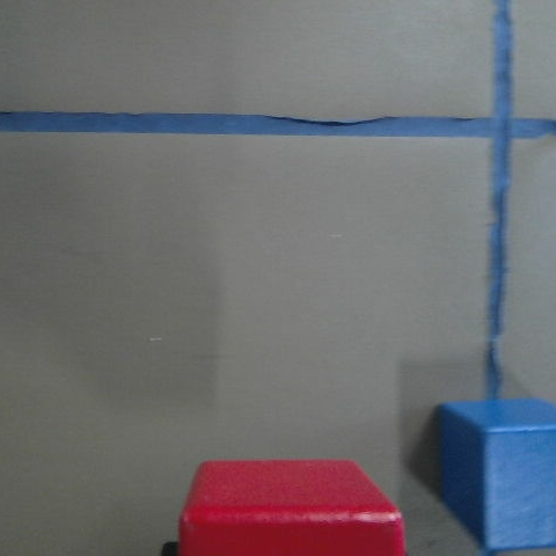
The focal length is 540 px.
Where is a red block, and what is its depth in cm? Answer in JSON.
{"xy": [291, 510], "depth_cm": 13.0}
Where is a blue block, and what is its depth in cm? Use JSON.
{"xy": [521, 469], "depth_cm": 21.2}
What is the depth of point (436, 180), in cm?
26.4
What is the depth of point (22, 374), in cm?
26.0
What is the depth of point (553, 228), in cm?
26.5
